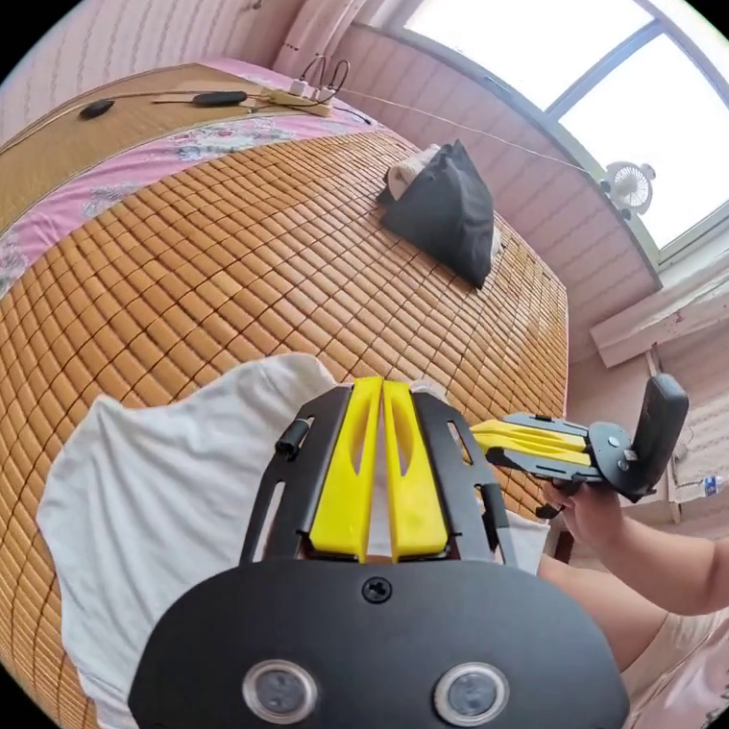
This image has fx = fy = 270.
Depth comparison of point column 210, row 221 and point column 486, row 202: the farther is point column 486, row 202.
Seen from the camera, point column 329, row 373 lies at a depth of 28.4 cm.
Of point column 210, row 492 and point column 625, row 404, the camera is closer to point column 210, row 492.
